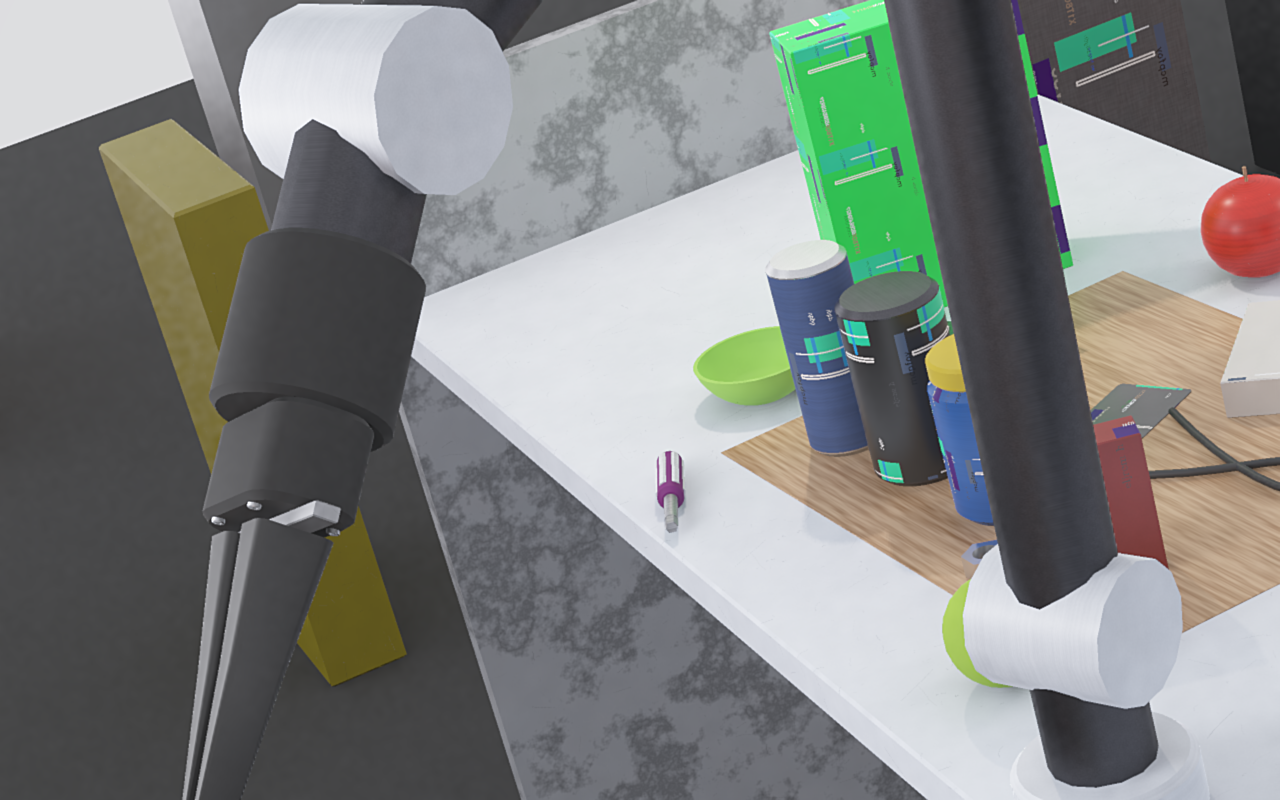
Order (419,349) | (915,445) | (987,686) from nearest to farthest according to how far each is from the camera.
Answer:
1. (987,686)
2. (915,445)
3. (419,349)

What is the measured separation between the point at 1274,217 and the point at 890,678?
50.9 cm

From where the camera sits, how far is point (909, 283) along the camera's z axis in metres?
1.885

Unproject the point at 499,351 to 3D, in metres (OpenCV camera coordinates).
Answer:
(-0.105, -0.036, 2.288)

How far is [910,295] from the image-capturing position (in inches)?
73.53

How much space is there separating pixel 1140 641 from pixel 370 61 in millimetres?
523

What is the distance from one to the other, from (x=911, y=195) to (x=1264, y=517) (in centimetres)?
44.8

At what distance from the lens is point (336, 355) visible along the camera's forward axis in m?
1.115

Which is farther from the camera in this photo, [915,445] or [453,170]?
[915,445]

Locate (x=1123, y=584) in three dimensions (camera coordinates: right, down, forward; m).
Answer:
(0.228, 0.087, 1.437)

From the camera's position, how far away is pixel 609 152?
2.458 meters

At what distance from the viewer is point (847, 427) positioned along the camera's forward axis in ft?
6.427

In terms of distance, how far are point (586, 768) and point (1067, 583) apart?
1.223 m

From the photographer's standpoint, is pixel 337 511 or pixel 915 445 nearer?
pixel 337 511

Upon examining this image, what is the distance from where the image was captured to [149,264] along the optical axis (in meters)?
3.667

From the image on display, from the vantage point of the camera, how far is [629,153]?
8.089 feet

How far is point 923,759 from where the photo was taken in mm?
1617

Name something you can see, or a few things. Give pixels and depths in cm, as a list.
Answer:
- can [817, 342]: 193.5 cm
